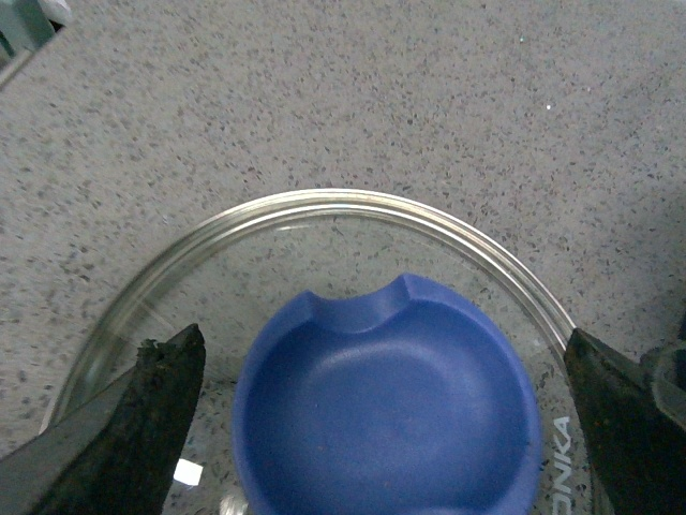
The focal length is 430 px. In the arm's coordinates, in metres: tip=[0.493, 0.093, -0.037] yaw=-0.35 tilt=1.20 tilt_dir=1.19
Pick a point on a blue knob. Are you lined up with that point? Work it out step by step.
Blue knob: at (386, 412)
Going straight down, the gripper lands at: (385, 341)
Offset right in the image ≈ -0.002 m
Offset up in the image ≈ -0.018 m
Image right, in the arm's axes = (cos(yaw), sin(yaw)) = (cos(-0.35), sin(-0.35)) = (0.939, -0.343)
Image up, in the arm's axes = (-sin(yaw), cos(yaw)) = (0.343, 0.939)
Move = offset right × image right + offset up × image up = -0.002 × (0.939, -0.343) + (-0.018) × (0.343, 0.939) = (-0.008, -0.016) m
Target = tip + move = (0.493, 0.093) + (-0.008, -0.016) = (0.485, 0.077) m
Distance to move = √((-0.008)² + (-0.016)²) = 0.018 m
Lined up (within 0.02 m)? 0.018 < 0.02, so yes
